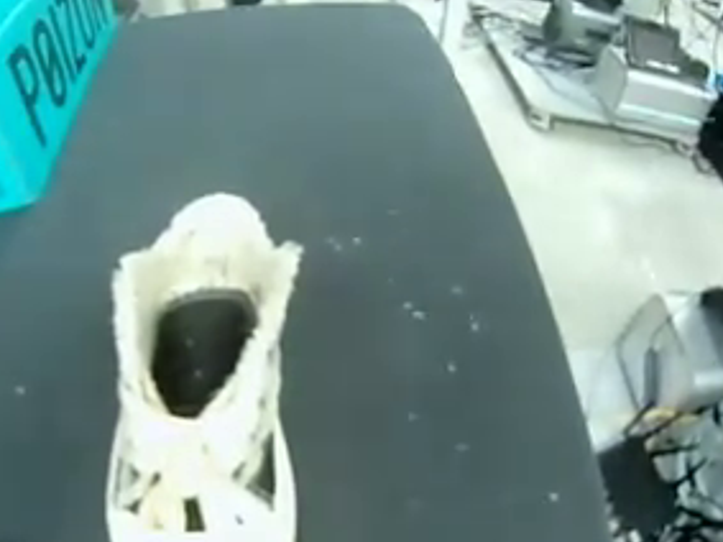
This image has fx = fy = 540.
Of the spot at x=522, y=484 and the spot at x=616, y=479, the camera is farther from the spot at x=616, y=479.
Seen from the camera, the spot at x=259, y=116 lies at a depth of 0.506 meters.
Between the spot at x=591, y=533 and the spot at x=93, y=361, the nearer to the camera turns out to be the spot at x=591, y=533.
The distance from the camera to the spot at x=297, y=244 is 0.396 meters.
Looking through the camera, the spot at x=481, y=464 is about 0.296 meters away.
